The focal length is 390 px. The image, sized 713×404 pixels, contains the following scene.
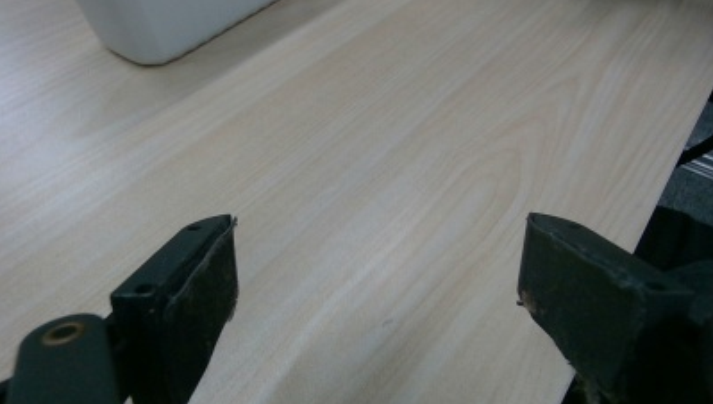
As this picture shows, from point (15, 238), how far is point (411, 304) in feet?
0.554

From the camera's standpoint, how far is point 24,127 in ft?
0.669

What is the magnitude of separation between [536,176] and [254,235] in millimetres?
133

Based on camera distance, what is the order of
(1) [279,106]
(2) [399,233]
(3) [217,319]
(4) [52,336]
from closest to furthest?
(4) [52,336] < (3) [217,319] < (2) [399,233] < (1) [279,106]

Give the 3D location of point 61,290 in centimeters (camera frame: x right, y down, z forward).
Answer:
(-11.5, 3.4, 14.7)

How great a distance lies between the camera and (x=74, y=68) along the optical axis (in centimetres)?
23.7

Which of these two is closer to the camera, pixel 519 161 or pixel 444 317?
pixel 444 317

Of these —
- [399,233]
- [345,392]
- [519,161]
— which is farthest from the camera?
[519,161]

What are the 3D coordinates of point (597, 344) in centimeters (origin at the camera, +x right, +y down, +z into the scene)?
(4.5, 2.7, 7.3)

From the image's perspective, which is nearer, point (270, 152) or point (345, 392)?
point (345, 392)

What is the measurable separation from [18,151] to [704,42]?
410 mm

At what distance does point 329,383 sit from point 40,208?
15.2cm

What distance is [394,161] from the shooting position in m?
0.190

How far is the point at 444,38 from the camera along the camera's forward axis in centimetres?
25.8

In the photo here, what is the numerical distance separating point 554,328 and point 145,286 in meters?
0.084

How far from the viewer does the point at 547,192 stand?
179 mm

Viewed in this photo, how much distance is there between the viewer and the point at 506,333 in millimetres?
139

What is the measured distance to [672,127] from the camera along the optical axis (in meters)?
0.206

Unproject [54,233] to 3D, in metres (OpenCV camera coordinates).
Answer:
(-0.131, 0.013, 0.163)

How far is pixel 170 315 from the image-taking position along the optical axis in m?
0.065

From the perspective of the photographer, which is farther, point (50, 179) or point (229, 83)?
point (229, 83)

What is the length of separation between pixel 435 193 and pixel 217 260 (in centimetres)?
11.6

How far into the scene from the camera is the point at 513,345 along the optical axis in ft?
0.448
